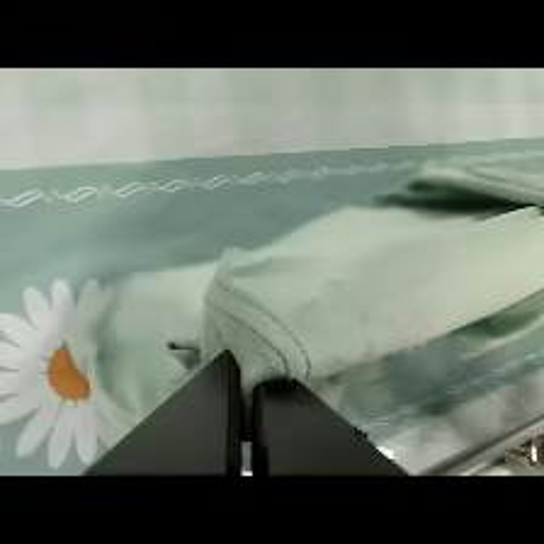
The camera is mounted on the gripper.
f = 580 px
(1) The spot at (x=42, y=370): less than 30 in from camera?
(A) No (B) Yes
Solution: B
(2) At what distance from the camera does the spot at (x=343, y=103) appear?
(A) 42 in (B) 20 in
Solution: B
(3) Check if the spot at (x=516, y=370) is closer to camera than the spot at (x=180, y=168).
(A) Yes (B) No
Solution: B
(4) Is the spot at (x=47, y=290) less than 8.9 in from the camera?
(A) No (B) Yes
Solution: A
(5) how about the spot at (x=81, y=382), is it farther than 10 in from the camera
(A) Yes (B) No
Solution: A
(6) What is the distance between the camera and the spot at (x=159, y=83)?
(A) 27 in (B) 16 in
Solution: B
(7) Estimate how far the spot at (x=343, y=103) lies from the spot at (x=159, y=83) in the physical scene.
(A) 2 in (B) 7 in (C) 4 in
Solution: B
